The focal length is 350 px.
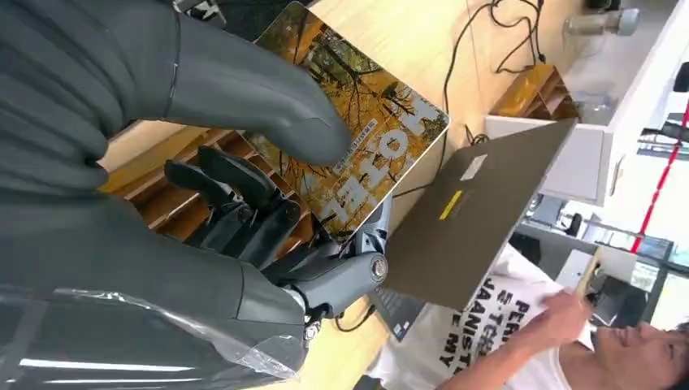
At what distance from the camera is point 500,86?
71.7 centimetres

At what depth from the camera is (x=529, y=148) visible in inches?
19.77

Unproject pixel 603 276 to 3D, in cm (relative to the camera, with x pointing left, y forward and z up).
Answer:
(-130.2, 175.3, -39.9)

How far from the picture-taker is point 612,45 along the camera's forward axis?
0.90 meters

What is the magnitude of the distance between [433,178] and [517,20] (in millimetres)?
353

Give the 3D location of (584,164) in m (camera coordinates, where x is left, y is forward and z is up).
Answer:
(-0.439, 0.638, 0.061)

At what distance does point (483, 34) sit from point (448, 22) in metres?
0.11

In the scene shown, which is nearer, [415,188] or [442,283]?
[442,283]

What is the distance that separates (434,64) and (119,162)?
1.493 feet

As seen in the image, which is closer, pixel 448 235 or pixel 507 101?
pixel 448 235

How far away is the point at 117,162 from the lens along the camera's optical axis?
32.3 cm

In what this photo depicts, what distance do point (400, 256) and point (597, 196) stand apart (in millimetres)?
412

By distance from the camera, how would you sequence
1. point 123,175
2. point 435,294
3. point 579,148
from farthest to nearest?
point 579,148 → point 435,294 → point 123,175

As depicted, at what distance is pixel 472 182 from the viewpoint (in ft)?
1.84

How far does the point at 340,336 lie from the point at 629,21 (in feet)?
3.07

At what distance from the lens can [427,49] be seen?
533mm

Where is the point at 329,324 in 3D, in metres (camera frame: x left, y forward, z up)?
(0.025, 0.579, -0.209)

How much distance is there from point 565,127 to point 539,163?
6.2cm

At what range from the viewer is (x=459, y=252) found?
470 millimetres

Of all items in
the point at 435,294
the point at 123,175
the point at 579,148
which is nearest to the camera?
the point at 123,175

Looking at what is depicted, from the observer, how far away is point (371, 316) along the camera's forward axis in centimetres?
65.2

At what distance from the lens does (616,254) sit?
1.73 m

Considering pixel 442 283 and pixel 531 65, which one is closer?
pixel 442 283
